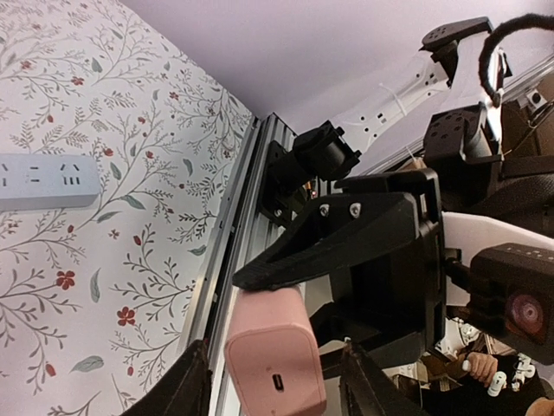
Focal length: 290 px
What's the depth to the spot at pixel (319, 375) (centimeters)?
8.0 cm
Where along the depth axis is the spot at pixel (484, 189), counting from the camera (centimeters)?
19.1 cm
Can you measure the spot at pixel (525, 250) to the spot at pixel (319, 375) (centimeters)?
8.7 cm
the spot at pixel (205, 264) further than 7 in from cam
yes
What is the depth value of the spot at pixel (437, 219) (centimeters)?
13.0 cm
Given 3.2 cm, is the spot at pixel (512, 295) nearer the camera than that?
no
